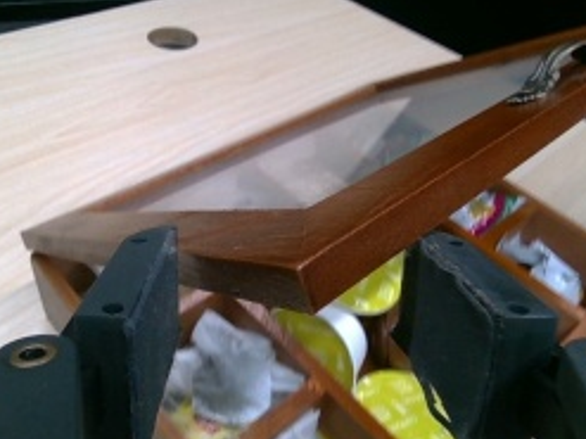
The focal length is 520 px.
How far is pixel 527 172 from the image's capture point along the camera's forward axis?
441 millimetres

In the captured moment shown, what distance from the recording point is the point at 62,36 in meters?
0.477

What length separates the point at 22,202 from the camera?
0.317 m

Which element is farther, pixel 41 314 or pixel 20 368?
pixel 41 314

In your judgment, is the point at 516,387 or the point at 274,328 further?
the point at 274,328

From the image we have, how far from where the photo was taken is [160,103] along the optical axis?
0.424 meters

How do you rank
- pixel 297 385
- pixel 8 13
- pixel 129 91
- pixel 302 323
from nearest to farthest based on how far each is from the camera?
pixel 297 385 → pixel 302 323 → pixel 129 91 → pixel 8 13

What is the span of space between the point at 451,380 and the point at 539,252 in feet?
0.752

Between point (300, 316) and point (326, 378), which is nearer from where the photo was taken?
point (326, 378)

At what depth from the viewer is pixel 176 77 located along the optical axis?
1.501ft

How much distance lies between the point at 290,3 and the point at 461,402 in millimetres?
606

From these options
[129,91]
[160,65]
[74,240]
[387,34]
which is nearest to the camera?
[74,240]

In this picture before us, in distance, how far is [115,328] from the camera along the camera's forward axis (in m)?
0.067

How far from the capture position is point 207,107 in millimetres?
431

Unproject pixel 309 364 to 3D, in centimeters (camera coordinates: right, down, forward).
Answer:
(0.6, 6.0, 21.3)

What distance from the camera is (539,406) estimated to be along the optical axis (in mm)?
73

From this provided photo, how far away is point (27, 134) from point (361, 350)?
0.288 m

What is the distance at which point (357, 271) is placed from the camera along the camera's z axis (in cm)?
8.9

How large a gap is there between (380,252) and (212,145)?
318 mm

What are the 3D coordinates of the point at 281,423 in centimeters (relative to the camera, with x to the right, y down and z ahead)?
(-0.5, 7.8, 19.3)

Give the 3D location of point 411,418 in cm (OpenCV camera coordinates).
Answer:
(5.0, 8.4, 21.9)

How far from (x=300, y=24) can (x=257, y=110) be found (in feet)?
0.610

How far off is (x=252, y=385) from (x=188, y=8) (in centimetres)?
48.2
